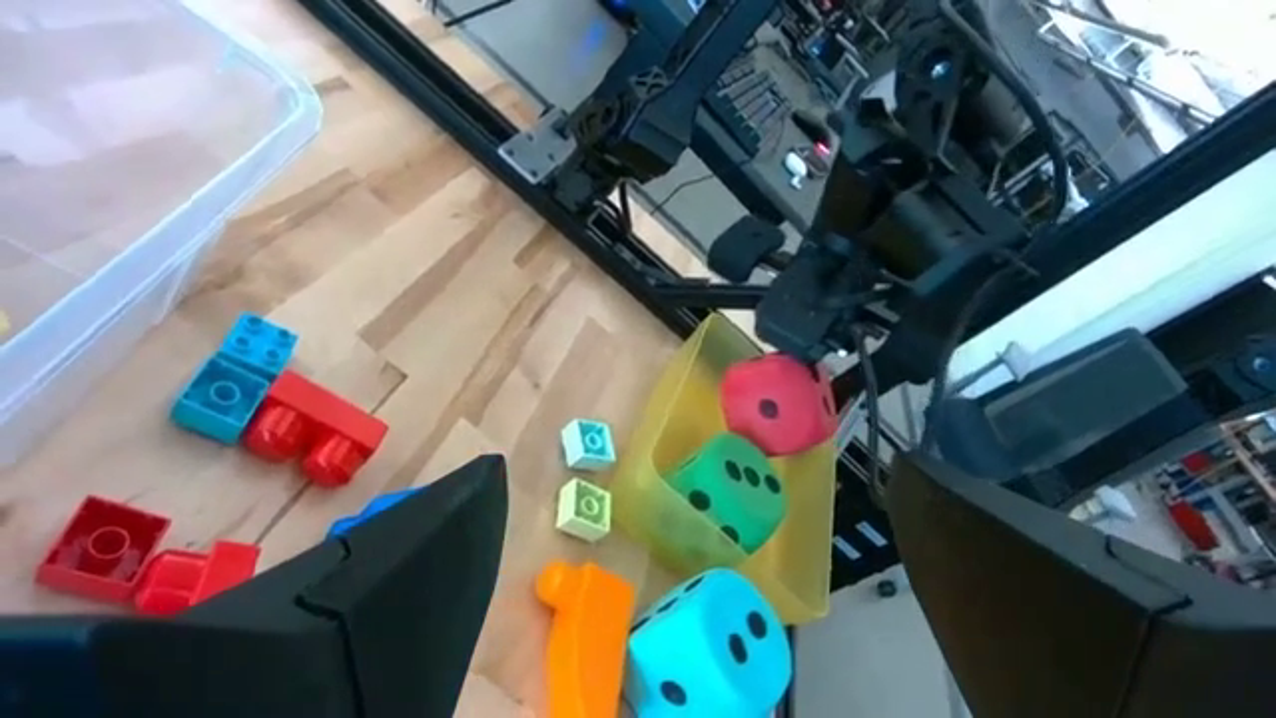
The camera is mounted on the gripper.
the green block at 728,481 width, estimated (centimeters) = 8.2
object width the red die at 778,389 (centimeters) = 9.4
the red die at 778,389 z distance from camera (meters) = 0.527
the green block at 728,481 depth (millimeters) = 478
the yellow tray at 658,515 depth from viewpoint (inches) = 18.3
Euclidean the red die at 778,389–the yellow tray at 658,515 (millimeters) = 146
